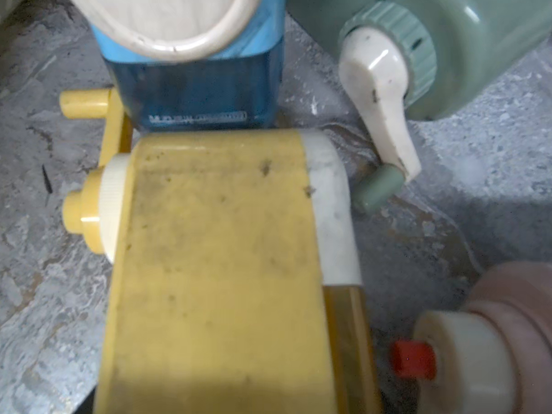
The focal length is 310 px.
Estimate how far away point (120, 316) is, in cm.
7.2
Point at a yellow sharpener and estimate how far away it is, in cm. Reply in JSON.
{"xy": [238, 376], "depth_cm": 6.7}
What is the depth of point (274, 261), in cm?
7.6
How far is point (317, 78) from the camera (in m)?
0.140
